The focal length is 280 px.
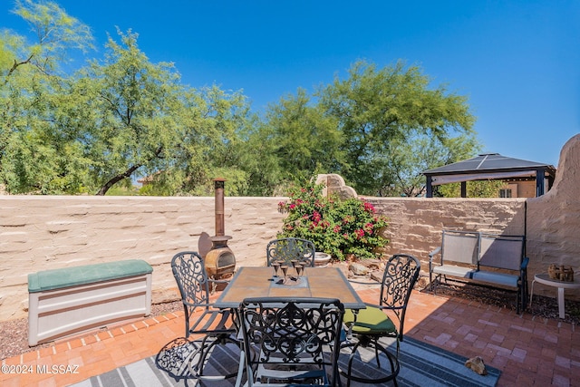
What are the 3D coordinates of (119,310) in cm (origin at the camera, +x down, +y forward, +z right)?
(135, 319, -198)

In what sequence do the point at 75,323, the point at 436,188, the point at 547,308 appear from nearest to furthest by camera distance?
the point at 75,323, the point at 547,308, the point at 436,188

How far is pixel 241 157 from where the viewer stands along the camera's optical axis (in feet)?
37.1

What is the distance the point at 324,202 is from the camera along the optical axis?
6133 mm

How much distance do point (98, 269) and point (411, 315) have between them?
3930 mm

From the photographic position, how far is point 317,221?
5.82 metres

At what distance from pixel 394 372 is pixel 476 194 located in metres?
10.7

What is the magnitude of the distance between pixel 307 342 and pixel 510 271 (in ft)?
14.0

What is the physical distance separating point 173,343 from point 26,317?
192 centimetres

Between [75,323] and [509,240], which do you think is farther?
[509,240]

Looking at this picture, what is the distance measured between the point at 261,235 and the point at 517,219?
14.4 ft

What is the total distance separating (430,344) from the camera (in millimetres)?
2885

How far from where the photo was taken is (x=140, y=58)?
31.0ft

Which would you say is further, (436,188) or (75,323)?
(436,188)

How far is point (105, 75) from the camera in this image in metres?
9.16

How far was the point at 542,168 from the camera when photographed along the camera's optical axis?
17.4 feet

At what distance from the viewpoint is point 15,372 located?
2.36 meters

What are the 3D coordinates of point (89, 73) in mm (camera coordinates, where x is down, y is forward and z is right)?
(-3987, 9172, -6691)

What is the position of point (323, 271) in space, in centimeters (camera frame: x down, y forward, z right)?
(83, 294, 35)

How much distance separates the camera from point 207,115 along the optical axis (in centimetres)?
1091

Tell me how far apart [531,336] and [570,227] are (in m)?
1.87

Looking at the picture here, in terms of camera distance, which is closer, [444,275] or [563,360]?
[563,360]

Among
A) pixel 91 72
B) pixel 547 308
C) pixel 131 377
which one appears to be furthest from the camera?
pixel 91 72
